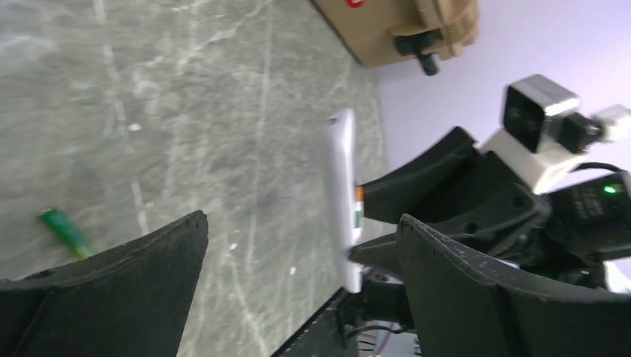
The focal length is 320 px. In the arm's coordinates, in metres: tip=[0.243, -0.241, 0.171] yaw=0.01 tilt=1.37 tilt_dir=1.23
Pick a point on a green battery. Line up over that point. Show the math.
Green battery: at (53, 217)
Where the gripper would land: (115, 234)
Error right in the image ≈ -0.041 m
Error up in the image ≈ 0.005 m
Image right, in the arm's axes = (cos(yaw), sin(yaw)) = (cos(0.01), sin(0.01)) = (1.000, 0.010)
Image up, in the arm's axes = (-sin(yaw), cos(yaw)) = (-0.010, 1.000)
Move = error right × image right + error up × image up = -0.041 × (1.000, 0.010) + 0.005 × (-0.010, 1.000) = (-0.041, 0.005) m
New position = tip + move = (0.243, -0.241) + (-0.041, 0.005) = (0.202, -0.236) m
Length of the move = √((-0.041)² + 0.005²) = 0.041 m
Lined up already (within 0.02 m)? 0.041 ≥ 0.02, so no
